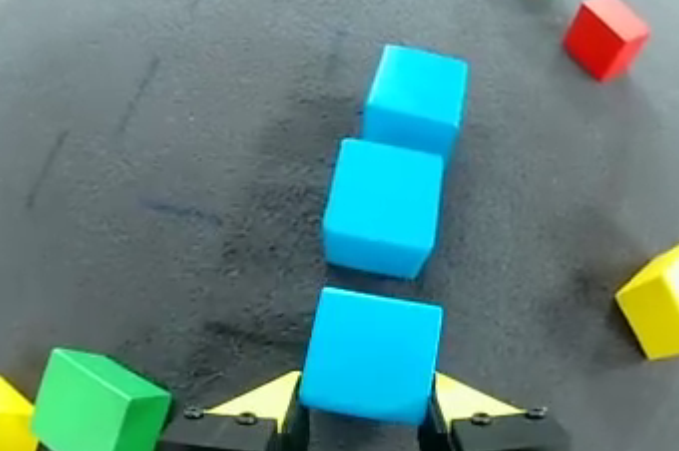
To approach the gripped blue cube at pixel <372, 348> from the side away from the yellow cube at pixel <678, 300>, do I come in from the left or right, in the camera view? left
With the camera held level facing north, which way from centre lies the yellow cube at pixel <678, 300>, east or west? east
